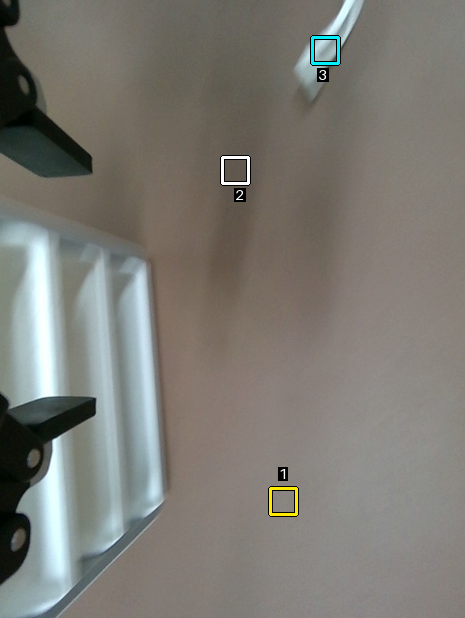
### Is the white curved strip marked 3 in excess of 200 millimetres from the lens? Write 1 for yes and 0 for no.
1

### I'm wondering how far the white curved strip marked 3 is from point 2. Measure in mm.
about 132 millimetres

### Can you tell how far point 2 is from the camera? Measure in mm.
about 381 millimetres

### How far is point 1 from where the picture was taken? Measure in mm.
about 357 millimetres

